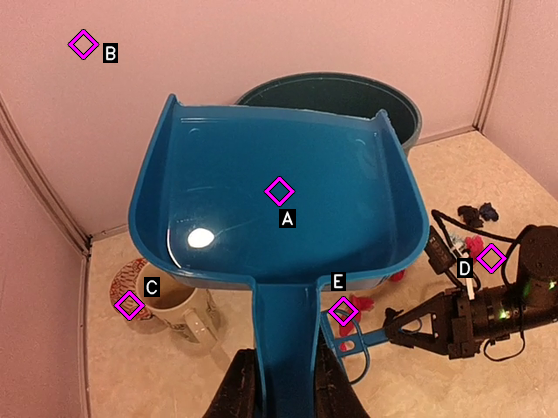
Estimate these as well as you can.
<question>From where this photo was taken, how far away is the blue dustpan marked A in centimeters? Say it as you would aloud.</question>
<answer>Fourteen centimetres.</answer>
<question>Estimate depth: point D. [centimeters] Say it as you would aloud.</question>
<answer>Fifty centimetres.</answer>
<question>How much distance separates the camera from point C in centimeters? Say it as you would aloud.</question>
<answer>Forty-five centimetres.</answer>
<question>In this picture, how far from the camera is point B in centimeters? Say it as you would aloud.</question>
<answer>Thirty-eight centimetres.</answer>
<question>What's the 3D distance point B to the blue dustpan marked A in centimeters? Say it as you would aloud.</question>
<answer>Forty-nine centimetres.</answer>
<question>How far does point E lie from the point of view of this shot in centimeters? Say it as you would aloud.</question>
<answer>Forty-five centimetres.</answer>
